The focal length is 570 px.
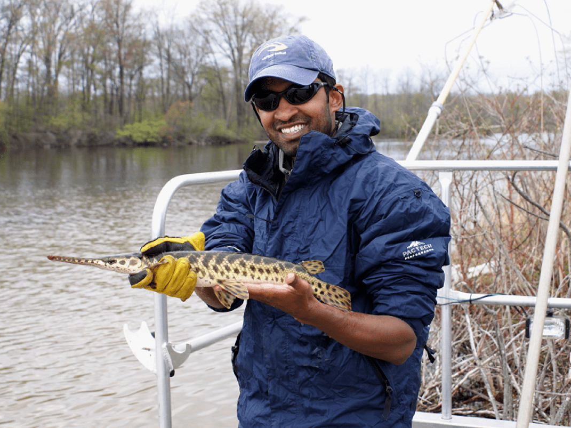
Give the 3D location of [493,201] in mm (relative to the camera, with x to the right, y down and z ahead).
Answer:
(1790, -106, 4838)

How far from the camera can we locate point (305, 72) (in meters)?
2.06

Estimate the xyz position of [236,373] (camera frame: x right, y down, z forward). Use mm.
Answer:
(-187, 616, 2181)

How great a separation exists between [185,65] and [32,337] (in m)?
61.6

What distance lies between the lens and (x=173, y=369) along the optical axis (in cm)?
260

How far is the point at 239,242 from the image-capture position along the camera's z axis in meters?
2.30

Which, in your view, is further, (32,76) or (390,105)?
(32,76)

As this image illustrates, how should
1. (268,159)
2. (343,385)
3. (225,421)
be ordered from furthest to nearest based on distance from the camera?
(225,421) > (268,159) > (343,385)

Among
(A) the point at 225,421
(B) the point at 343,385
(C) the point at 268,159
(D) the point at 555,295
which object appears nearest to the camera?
(B) the point at 343,385

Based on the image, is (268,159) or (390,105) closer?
(268,159)

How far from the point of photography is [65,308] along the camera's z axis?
26.0 feet

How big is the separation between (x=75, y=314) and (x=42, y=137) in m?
45.5

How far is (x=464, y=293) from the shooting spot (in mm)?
2907

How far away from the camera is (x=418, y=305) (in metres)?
1.83

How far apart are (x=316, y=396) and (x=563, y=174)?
1.18 meters

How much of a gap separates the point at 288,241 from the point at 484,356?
280 cm

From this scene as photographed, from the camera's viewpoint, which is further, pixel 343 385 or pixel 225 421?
pixel 225 421

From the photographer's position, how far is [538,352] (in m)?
1.96

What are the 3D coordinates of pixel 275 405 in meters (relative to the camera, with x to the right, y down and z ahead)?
(-0.03, 0.66, 1.95)

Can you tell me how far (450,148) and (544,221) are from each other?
6.13 ft

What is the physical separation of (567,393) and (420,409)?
124cm

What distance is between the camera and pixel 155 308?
2596 mm

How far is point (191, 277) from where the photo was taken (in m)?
2.02
